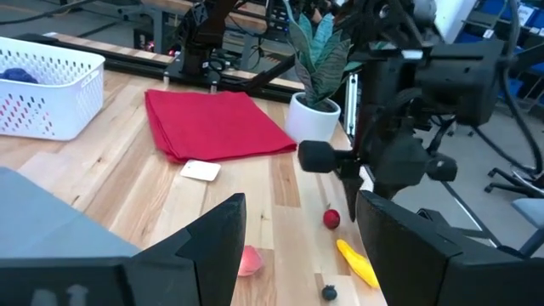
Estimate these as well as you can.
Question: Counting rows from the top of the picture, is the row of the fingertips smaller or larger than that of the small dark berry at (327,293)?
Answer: The row number is smaller for the fingertips.

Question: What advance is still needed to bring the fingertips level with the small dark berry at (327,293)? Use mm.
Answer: It's 114 mm.

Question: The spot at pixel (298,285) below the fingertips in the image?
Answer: Yes.

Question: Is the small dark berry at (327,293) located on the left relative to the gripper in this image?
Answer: No

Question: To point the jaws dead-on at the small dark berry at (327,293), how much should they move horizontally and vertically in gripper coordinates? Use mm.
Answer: It's 42 mm right and 168 mm down.

